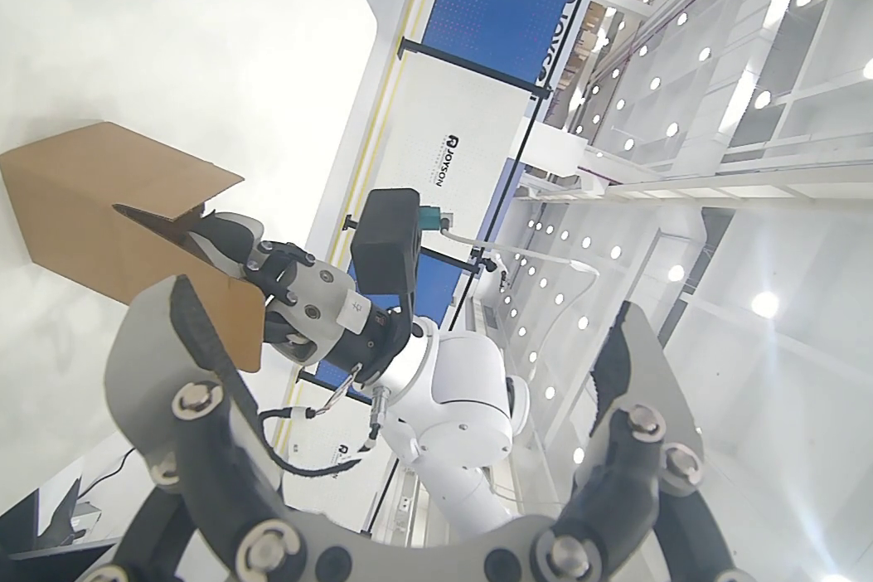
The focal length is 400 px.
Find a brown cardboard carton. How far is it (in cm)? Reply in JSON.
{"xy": [66, 185], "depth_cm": 20.8}
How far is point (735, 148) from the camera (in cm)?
440.9
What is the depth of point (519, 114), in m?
2.936
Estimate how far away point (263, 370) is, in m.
2.649
